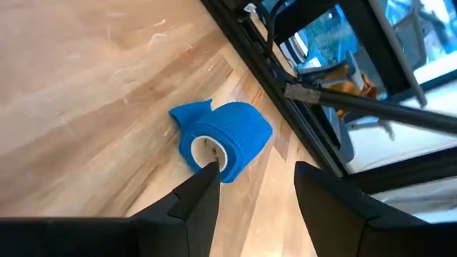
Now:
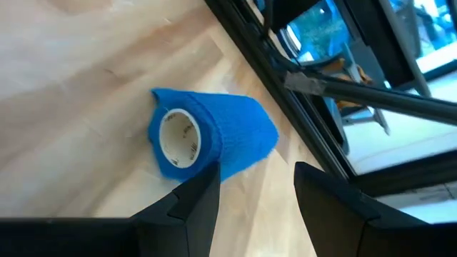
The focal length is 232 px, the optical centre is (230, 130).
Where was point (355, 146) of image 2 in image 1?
[360, 150]
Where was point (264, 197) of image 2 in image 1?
[264, 186]
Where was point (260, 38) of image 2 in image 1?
[264, 55]
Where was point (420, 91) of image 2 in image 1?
[418, 99]
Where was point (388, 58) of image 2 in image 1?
[386, 68]
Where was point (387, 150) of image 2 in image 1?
[394, 155]
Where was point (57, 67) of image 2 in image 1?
[121, 88]
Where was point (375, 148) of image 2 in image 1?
[381, 153]
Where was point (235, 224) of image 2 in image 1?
[241, 204]
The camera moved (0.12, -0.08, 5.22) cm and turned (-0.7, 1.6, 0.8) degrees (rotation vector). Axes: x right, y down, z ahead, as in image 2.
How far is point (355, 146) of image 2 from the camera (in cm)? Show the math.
Match in image 1: (360, 150)
Lens distortion: small
Without the rotation = (360, 150) rotated by (0.7, -1.6, -0.8) degrees = (352, 145)
Shift in x = 352 - 355 = -3 px, too small to triangulate
Depth ≈ 287.8 cm
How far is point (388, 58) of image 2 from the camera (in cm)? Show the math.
Match in image 1: (386, 68)
Lens distortion: small
Without the rotation = (386, 68) rotated by (0.7, -1.6, -0.8) degrees = (376, 64)
Shift in x = 376 - 388 = -12 px
Pixels from centre = 376 - 230 = 146 px
Depth = (focal length * move right - pixels from centre * move ahead) / shift = (232 * 0.12 - 146 * 5.22) / (-12) = (27.84 - 762.12) / (-12) = -734.28 / (-12) = 61.2 cm
